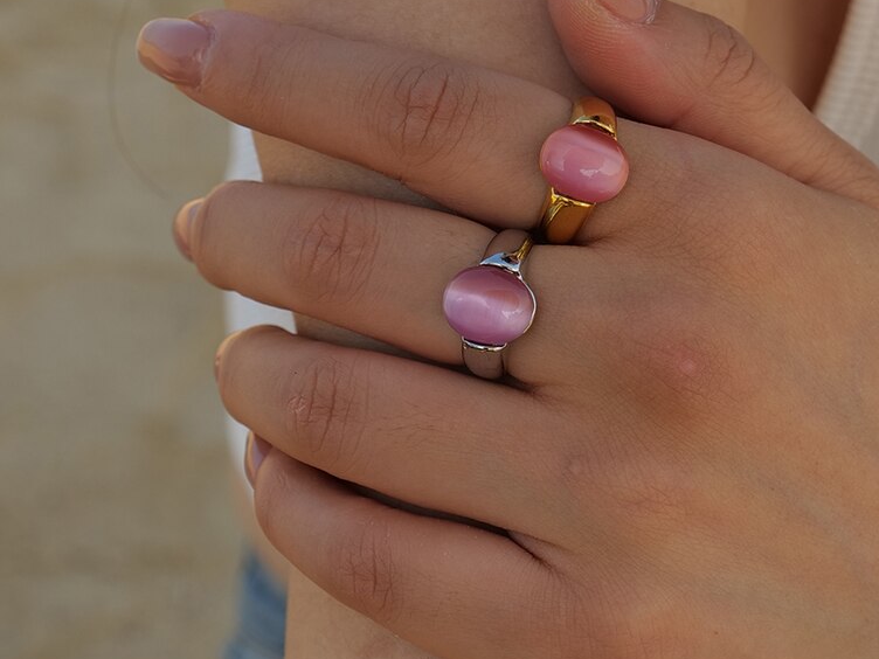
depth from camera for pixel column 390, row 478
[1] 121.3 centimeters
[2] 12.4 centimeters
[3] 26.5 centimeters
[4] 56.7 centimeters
3
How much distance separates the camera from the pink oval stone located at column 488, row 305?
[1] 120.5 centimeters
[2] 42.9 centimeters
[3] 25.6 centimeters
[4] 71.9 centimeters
3
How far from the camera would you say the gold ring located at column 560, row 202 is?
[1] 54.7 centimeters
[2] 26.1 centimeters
2
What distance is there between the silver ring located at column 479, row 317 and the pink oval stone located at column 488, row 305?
0.2 centimeters
